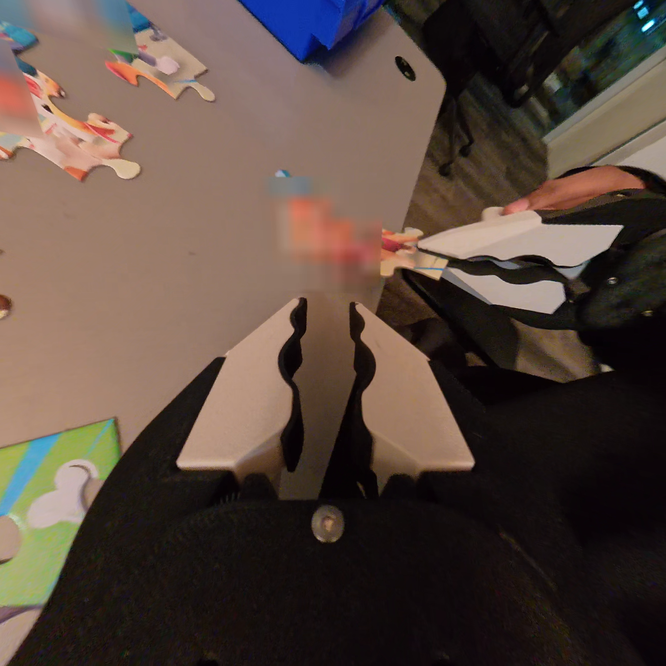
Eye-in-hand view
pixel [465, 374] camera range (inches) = 12
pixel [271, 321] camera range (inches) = 5
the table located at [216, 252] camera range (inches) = 7
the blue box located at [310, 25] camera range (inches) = 9
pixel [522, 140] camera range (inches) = 103
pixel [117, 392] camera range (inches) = 5
